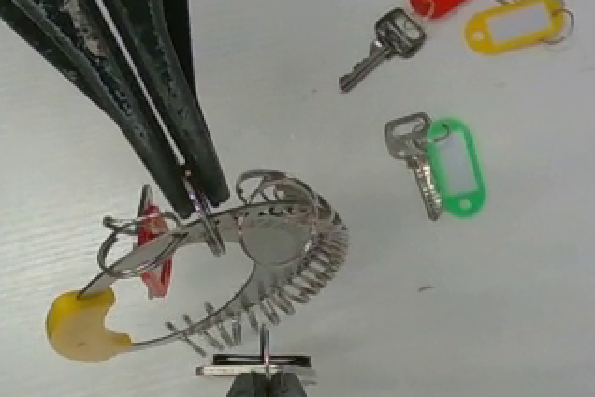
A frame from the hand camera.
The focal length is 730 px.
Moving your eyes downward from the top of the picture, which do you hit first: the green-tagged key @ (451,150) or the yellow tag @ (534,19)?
The yellow tag

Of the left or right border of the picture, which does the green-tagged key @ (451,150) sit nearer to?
Right

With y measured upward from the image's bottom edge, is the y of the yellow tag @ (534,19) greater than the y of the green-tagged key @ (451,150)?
Yes

